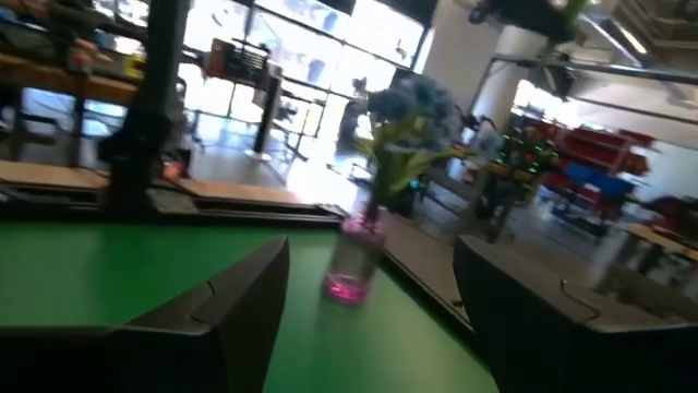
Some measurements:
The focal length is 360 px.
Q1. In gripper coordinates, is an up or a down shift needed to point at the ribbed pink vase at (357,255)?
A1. down

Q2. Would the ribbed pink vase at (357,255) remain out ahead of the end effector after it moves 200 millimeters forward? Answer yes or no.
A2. yes

